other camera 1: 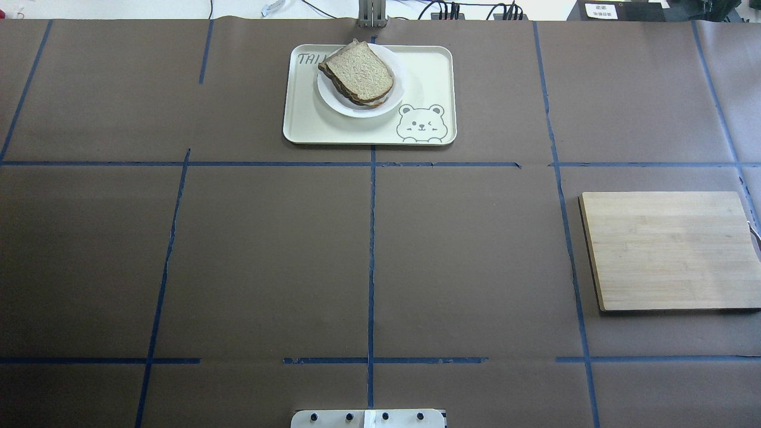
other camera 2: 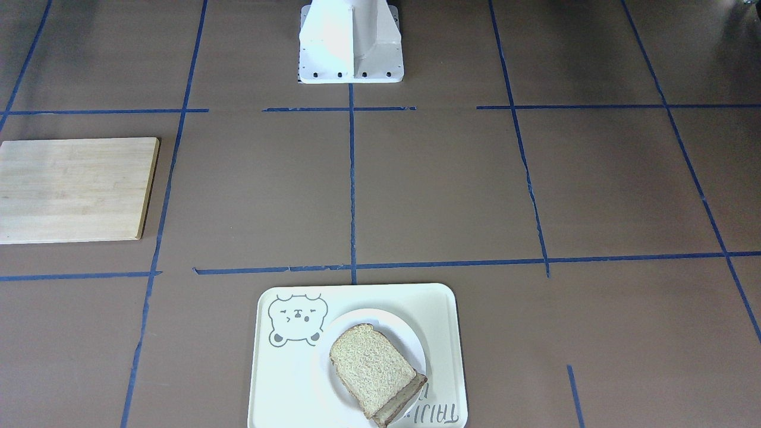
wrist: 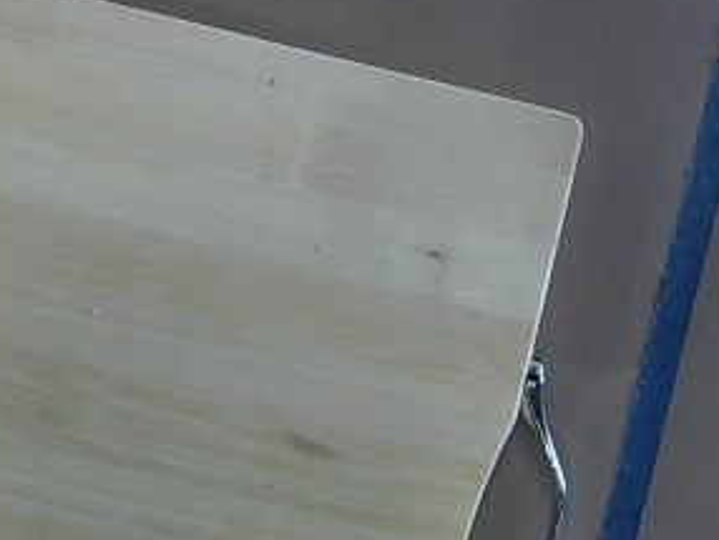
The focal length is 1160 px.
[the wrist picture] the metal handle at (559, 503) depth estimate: 312mm
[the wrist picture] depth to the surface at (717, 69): 303mm
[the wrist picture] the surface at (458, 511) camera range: 307mm
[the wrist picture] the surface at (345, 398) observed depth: 309mm
